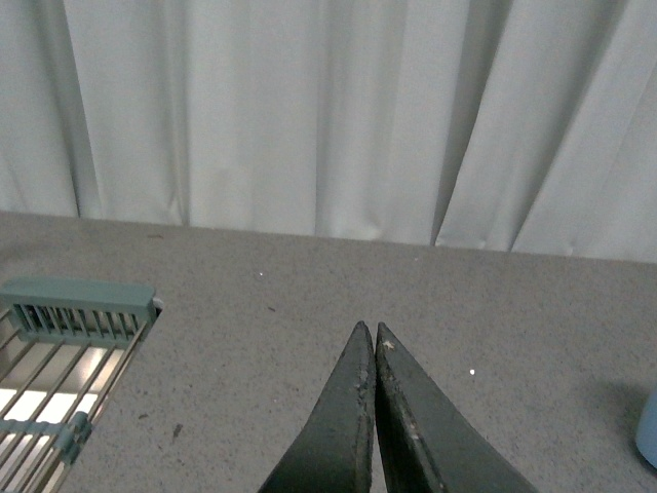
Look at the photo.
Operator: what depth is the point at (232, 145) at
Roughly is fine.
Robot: 60cm
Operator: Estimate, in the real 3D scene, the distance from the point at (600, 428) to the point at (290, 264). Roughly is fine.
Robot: 42cm
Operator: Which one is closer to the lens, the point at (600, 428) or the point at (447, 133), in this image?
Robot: The point at (600, 428)
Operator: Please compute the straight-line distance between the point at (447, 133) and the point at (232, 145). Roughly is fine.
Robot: 31cm
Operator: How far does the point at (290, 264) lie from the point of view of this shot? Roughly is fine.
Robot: 60cm
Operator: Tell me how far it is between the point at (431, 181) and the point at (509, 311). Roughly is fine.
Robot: 21cm
